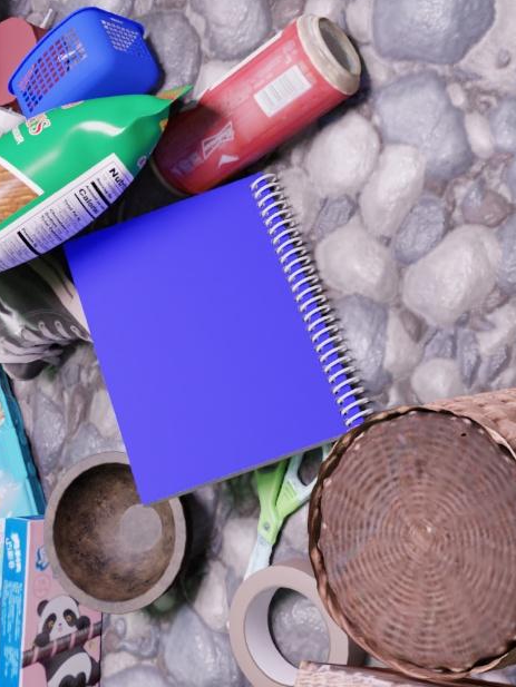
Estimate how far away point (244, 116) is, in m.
0.734
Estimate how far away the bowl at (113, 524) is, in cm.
80.4
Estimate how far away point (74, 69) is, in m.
0.841
